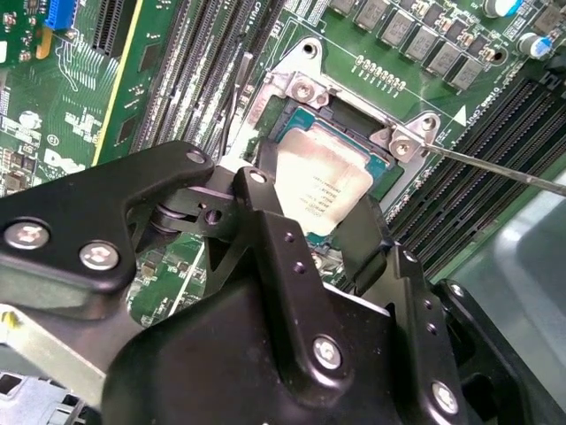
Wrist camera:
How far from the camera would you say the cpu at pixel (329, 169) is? Estimated at 147 millimetres.
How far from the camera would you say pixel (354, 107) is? Estimated at 139 millimetres.
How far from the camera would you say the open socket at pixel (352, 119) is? Estimated at 142 millimetres.
